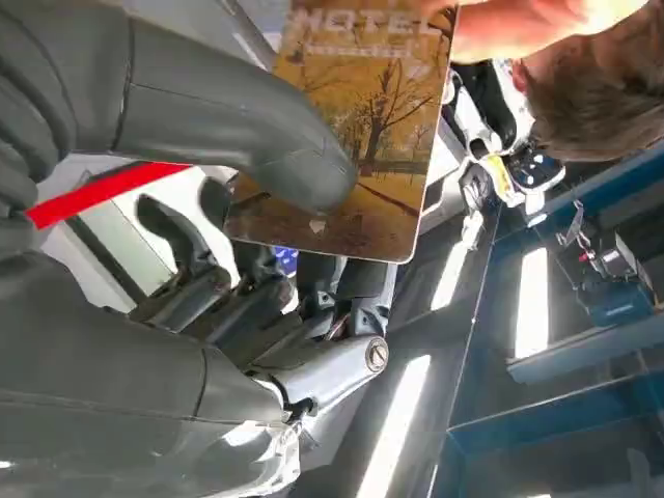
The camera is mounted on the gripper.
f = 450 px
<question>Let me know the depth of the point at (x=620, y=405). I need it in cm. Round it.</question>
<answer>~204 centimeters</answer>
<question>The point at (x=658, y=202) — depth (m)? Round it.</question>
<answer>~3.07 meters</answer>
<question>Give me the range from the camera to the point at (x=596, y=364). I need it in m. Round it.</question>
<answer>~2.24 meters</answer>
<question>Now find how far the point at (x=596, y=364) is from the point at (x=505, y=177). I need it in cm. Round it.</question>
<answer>~111 centimeters</answer>
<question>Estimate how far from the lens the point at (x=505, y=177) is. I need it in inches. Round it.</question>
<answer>~78 inches</answer>
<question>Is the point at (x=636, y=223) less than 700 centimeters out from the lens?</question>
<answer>yes</answer>
